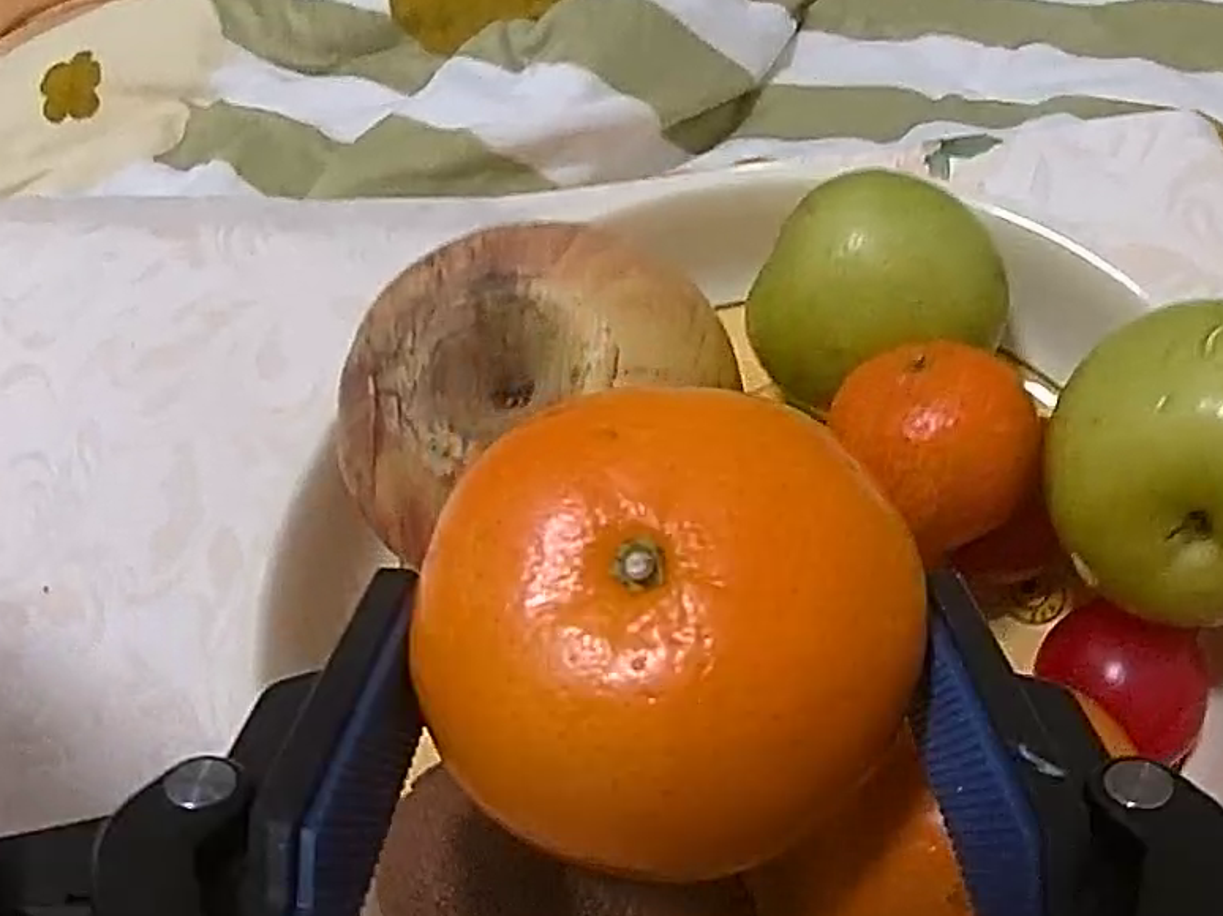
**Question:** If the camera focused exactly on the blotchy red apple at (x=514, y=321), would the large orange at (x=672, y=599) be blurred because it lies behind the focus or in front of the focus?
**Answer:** in front of the focus

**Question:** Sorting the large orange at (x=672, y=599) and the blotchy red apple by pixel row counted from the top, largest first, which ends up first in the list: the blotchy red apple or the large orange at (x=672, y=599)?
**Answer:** the large orange

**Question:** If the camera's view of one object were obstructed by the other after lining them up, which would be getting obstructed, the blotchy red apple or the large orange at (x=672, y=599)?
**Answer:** the blotchy red apple

